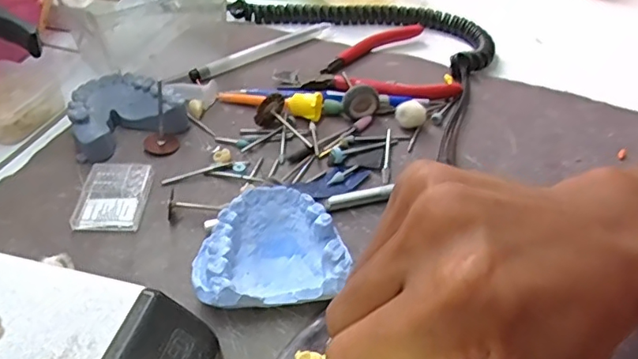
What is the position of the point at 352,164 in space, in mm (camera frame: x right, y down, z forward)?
(20, -9, 323)

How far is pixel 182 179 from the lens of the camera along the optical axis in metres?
0.308

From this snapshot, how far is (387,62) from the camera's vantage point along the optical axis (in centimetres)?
41.0

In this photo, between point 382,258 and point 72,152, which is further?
point 72,152

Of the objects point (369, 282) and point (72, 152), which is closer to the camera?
point (369, 282)

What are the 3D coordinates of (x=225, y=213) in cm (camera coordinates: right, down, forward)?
(-4.4, 1.6, 25.3)

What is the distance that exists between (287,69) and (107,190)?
0.521ft

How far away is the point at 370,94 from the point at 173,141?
0.127 meters

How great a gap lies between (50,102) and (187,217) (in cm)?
13.9

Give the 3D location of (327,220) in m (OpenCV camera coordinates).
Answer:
(0.004, 0.019, 0.252)

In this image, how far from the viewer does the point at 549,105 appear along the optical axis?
37.3cm

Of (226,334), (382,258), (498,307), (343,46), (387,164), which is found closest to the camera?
(498,307)

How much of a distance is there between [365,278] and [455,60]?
0.865 feet

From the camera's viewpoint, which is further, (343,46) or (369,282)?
(343,46)

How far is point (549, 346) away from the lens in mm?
148

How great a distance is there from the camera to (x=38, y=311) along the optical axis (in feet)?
0.551

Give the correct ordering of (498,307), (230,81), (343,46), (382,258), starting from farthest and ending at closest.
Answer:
(343,46) → (230,81) → (382,258) → (498,307)

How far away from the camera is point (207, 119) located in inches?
13.84

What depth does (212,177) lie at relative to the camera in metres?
0.311

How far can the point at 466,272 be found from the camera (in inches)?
5.42

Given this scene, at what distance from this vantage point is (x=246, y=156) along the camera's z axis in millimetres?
325

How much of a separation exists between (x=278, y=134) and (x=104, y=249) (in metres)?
0.123

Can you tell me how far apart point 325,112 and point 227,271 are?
0.154 meters
